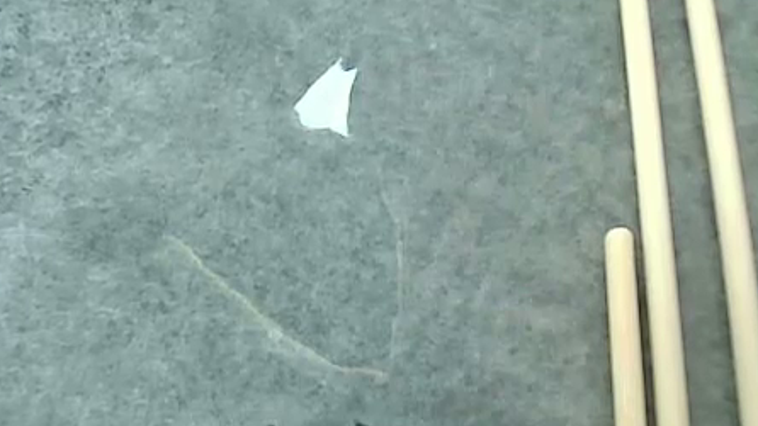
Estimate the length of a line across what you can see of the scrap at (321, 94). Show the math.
Actual span ≈ 1.1 cm
Endpoints: (305, 92), (350, 98)
Span in pixels = √((350 − 305)² + (98 − 92)²) = 45 px
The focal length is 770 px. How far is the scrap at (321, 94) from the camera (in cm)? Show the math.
Depth = focal length × actual span ÷ span in pixels = 770 × 1.1 ÷ 45 = 18.8 cm
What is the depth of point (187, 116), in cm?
17.9
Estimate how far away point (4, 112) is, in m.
0.18
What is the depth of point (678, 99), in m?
0.17
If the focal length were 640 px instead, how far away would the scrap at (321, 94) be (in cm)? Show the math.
Depth = focal length × actual span ÷ span in pixels = 640 × 1.1 ÷ 45 = 15.6 cm
